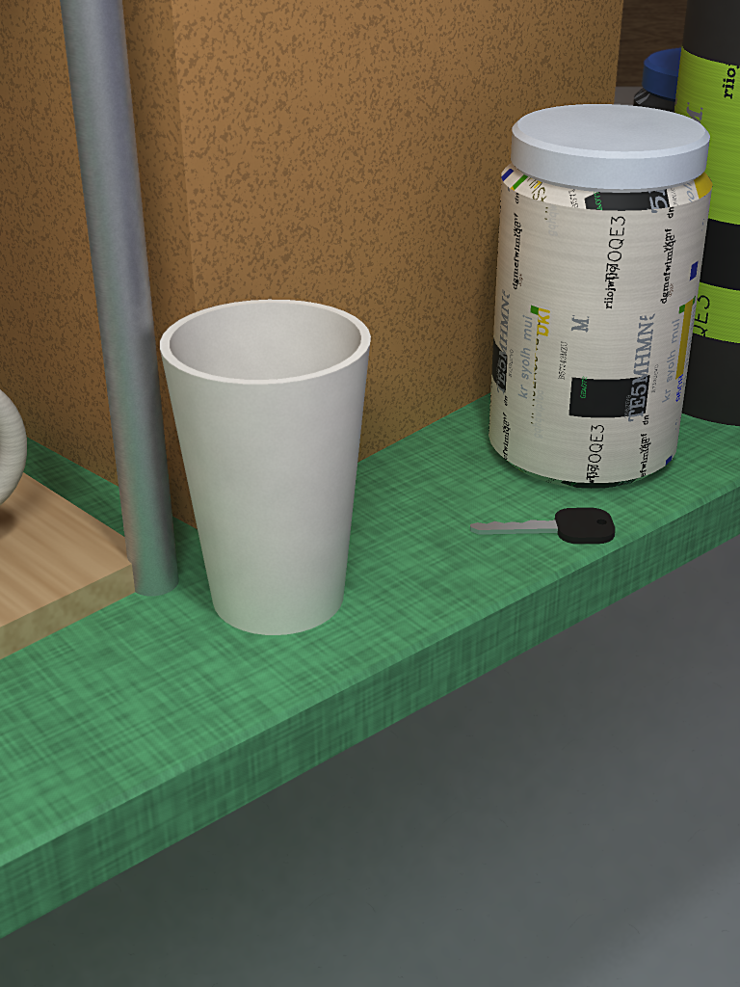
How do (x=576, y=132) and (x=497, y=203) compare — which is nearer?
(x=576, y=132)

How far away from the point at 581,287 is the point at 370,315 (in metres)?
0.09

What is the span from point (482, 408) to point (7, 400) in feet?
0.77

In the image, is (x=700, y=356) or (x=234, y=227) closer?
(x=234, y=227)

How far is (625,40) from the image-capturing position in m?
3.78

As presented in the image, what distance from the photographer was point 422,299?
0.54 m

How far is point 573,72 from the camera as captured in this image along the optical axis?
1.844ft

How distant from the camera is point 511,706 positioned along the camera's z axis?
1359 millimetres

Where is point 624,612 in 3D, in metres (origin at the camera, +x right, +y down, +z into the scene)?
(0.304, 0.142, 1.505)

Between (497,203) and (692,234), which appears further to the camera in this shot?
(497,203)

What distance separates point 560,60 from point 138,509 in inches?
10.94

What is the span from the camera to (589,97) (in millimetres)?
578

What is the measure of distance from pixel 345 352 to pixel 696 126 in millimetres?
170

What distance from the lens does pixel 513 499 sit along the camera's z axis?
1.689 ft

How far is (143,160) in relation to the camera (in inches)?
16.95

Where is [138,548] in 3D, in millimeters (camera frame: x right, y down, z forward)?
(-82, 20, 447)

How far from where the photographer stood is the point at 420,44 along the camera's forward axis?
481 millimetres
